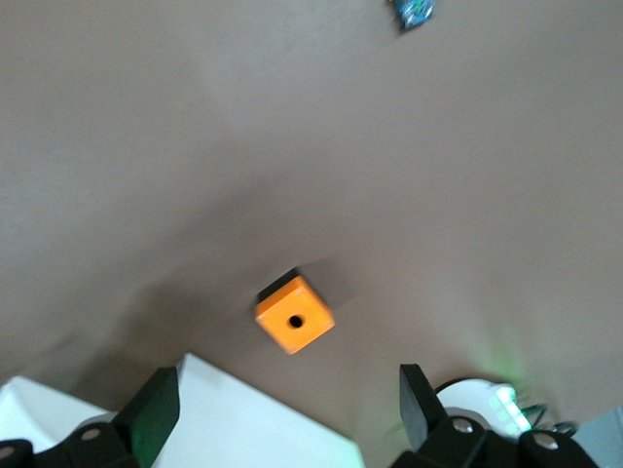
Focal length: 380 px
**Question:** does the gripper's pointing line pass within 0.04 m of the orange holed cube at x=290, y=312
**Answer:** No

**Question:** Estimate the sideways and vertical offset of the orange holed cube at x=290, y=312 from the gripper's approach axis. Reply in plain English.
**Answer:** The in-plane displacement from the gripper axis to the orange holed cube at x=290, y=312 amounts to 0.016 m to the left and 0.079 m down.

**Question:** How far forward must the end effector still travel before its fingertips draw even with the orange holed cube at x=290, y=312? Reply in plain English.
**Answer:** The along-axis distance from the fingertips to the orange holed cube at x=290, y=312 works out to 0.323 m.

